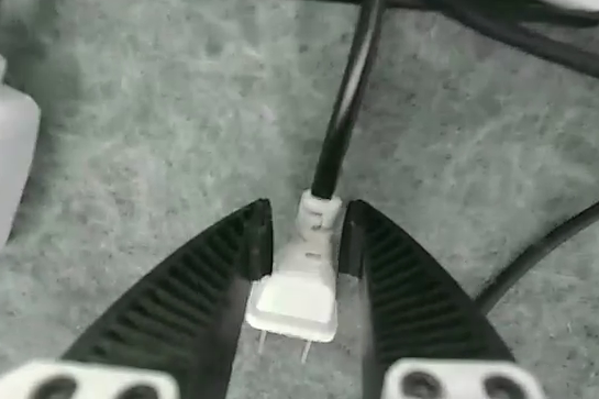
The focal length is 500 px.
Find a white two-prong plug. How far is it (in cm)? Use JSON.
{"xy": [294, 297], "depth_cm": 12.7}
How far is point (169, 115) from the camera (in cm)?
12.5
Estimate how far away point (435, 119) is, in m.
0.125
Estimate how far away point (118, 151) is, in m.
0.129
